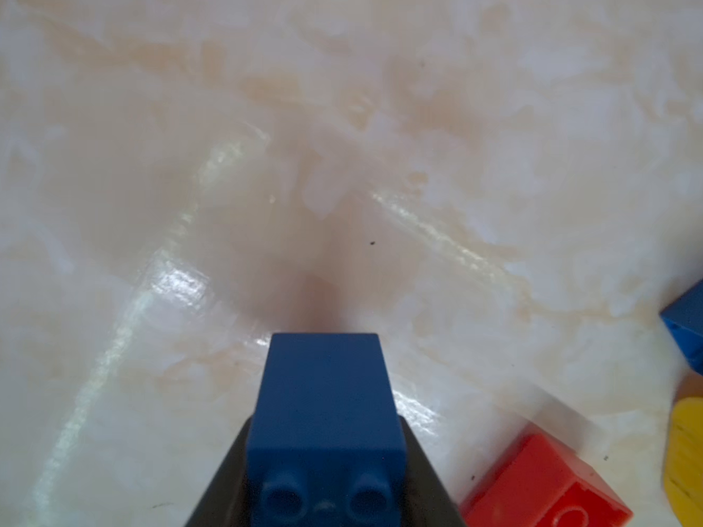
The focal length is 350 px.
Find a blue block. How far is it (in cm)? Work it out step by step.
Position in the image: (326, 440)
Endpoints: (247, 443), (404, 443)
Span in pixels = 404 - 247 = 157 px
Physical span: about 3.1 cm
Depth = focal length * physical span / span in pixels = 350 * 3.1 / 157 = 6.9 cm
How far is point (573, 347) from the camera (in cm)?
13.5
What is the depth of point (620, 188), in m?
0.12
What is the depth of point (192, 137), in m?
0.11
